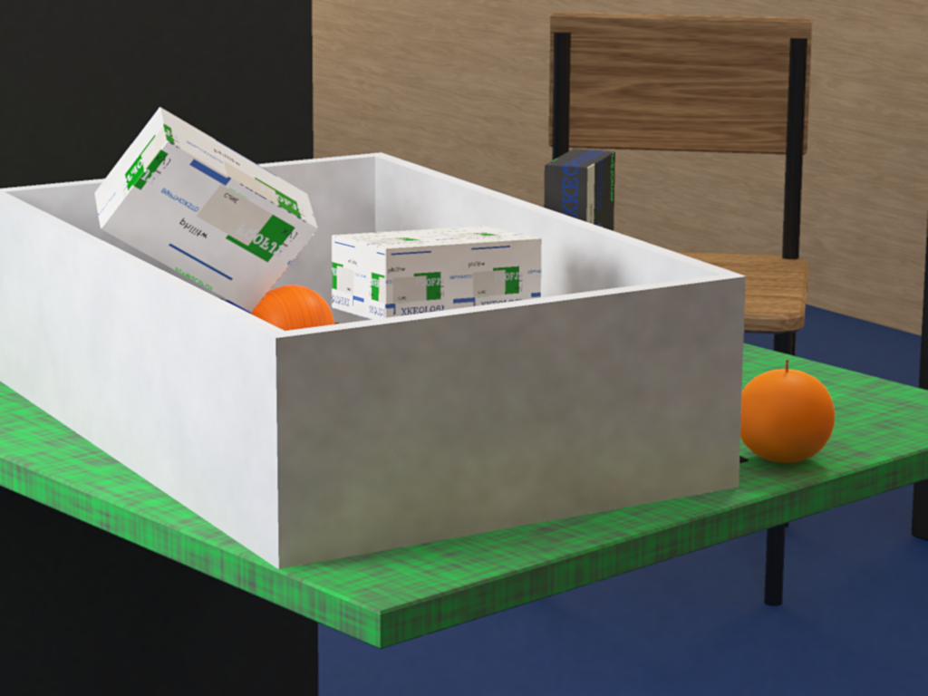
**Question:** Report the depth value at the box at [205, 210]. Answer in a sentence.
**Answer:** The distance between the camera and the box at [205, 210] comes out to 7.4 feet.

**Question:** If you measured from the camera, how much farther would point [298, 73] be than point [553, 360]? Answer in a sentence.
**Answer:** The additional distance from the camera to point [298, 73], beyond point [553, 360], is 3.2 feet.

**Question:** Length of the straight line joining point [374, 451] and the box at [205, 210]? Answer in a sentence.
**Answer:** The direct distance between point [374, 451] and the box at [205, 210] works out to 1.6 feet.

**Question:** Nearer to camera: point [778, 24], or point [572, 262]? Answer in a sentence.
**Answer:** Of point [572, 262] and point [778, 24], the one nearer the lens is point [572, 262].

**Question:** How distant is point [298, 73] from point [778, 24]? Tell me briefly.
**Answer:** The straight-line distance between point [778, 24] and point [298, 73] is 4.7 feet.

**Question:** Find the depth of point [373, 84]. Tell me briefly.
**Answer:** The camera is separated from point [373, 84] by 23.4 feet.

